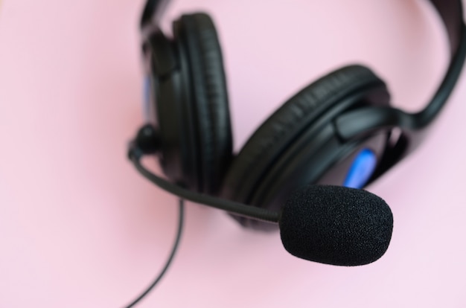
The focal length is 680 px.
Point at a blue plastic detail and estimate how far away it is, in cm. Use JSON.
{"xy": [146, 97], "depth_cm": 38.5}
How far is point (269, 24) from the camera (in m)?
0.439
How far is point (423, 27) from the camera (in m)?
0.442
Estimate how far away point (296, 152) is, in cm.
33.2
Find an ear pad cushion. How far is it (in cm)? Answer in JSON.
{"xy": [206, 98], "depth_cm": 35.3}
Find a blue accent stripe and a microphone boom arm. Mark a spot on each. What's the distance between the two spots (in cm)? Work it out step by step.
Blue accent stripe: at (361, 169), depth ≈ 35.3 cm
Microphone boom arm: at (198, 196), depth ≈ 30.7 cm
Offset in the image plane ≈ 8.3 cm
Depth offset = 35.3 - 30.7 = 4.6 cm
Straight-line distance = √(offset in the image plane² + depth offset²) = √(8.3² + 4.6²) = 9.5 cm
